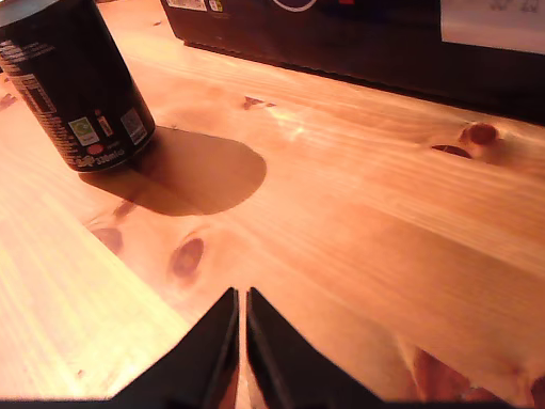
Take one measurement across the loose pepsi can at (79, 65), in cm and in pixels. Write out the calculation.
True size ≈ 6.3 cm
Edges: (22, 98), (116, 45)
Apparent size = √((116 − 22)² + (98 − 45)²) = 108 px
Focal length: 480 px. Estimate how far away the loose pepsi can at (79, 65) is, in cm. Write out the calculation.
Distance from the camera = focal length × true size / apparent size = 480 × 6.3 / 108 = 28.0 cm
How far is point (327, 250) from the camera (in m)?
0.203
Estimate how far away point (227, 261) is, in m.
0.218
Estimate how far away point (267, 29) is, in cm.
33.1
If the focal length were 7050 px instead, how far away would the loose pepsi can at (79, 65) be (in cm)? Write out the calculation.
Distance from the camera = focal length × true size / apparent size = 7050 × 6.3 / 108 = 411.2 cm
